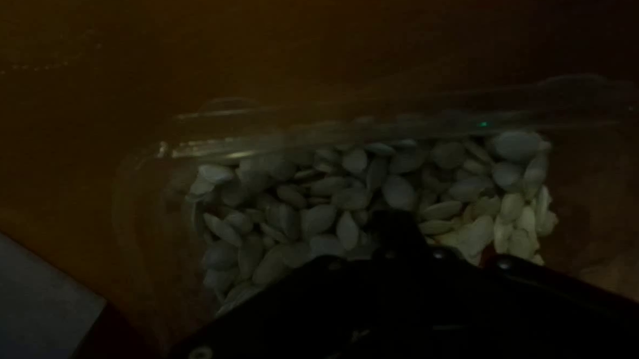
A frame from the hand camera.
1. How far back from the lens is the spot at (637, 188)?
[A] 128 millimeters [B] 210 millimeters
[B]
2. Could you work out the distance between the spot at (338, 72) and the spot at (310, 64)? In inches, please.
0.5 inches.
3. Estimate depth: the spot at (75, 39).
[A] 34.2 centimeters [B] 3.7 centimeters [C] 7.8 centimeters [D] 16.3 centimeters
[D]
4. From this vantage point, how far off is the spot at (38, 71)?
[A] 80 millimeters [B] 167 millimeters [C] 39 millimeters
[B]
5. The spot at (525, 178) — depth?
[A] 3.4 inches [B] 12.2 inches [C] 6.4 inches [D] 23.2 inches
[C]
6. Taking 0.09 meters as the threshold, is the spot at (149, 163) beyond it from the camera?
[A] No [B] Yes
[B]
